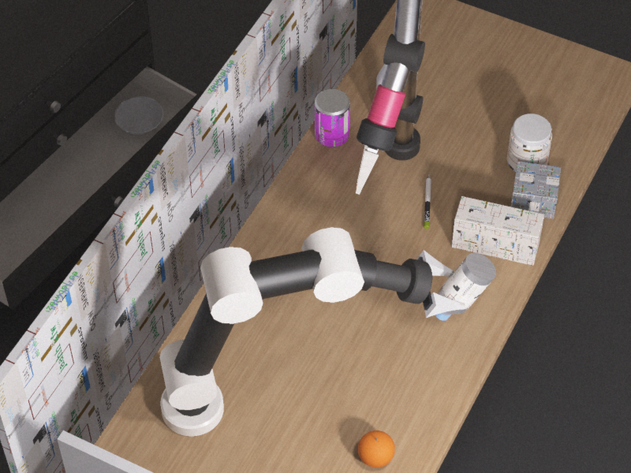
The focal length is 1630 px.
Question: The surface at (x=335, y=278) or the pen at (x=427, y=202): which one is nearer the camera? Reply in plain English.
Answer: The closer one is the surface at (x=335, y=278).

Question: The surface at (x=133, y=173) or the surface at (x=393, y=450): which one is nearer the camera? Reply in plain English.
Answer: The closer one is the surface at (x=393, y=450).

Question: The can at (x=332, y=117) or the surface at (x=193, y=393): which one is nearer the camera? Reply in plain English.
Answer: The closer one is the surface at (x=193, y=393).

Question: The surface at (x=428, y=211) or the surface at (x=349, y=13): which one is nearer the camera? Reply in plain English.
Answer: The closer one is the surface at (x=428, y=211).

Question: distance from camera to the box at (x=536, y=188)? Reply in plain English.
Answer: Looks like 11 feet.

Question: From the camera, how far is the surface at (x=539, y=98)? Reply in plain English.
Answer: 12 feet from the camera.

